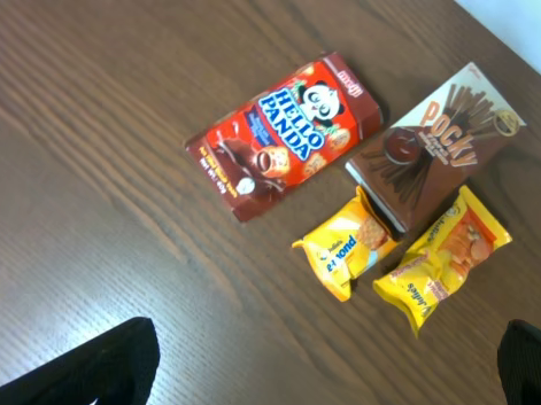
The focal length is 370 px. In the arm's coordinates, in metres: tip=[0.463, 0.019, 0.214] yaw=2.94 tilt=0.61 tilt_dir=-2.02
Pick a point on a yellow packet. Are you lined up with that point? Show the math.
Yellow packet: pixel (466, 234)
Spot straight below the gripper: (280, 280)
Offset right in the picture: about 0.150 m
Offset up in the picture: about 0.039 m
Picture right, in the arm's axes = (cos(yaw), sin(yaw)) = (cos(2.94), sin(2.94)) = (-0.980, 0.200)
Picture up, in the arm's axes = (-sin(yaw), cos(yaw)) = (-0.200, -0.980)
Move = offset right * picture right + offset up * picture up = 0.150 * (-0.980, 0.200) + 0.039 * (-0.200, -0.980) = (-0.155, -0.008) m
Goal = tip + move = (0.463, 0.019) + (-0.155, -0.008) = (0.308, 0.011) m
Distance to move = sqrt((-0.155)^2 + (-0.008)^2) = 0.155 m
Lined up (within 0.02 m)? 0.155 >= 0.02, so no
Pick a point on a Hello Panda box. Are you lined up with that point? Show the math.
Hello Panda box: pixel (275, 141)
Spot straight below the gripper: (280, 280)
Offset right in the picture: about -0.008 m
Offset up in the picture: about 0.106 m
Picture right, in the arm's axes = (cos(yaw), sin(yaw)) = (cos(2.94), sin(2.94)) = (-0.980, 0.200)
Picture up, in the arm's axes = (-sin(yaw), cos(yaw)) = (-0.200, -0.980)
Move = offset right * picture right + offset up * picture up = -0.008 * (-0.980, 0.200) + 0.106 * (-0.200, -0.980) = (-0.013, -0.105) m
Goal = tip + move = (0.463, 0.019) + (-0.013, -0.105) = (0.450, -0.086) m
Distance to move = sqrt((-0.013)^2 + (-0.105)^2) = 0.106 m
Lined up (within 0.02 m)? 0.106 >= 0.02, so no
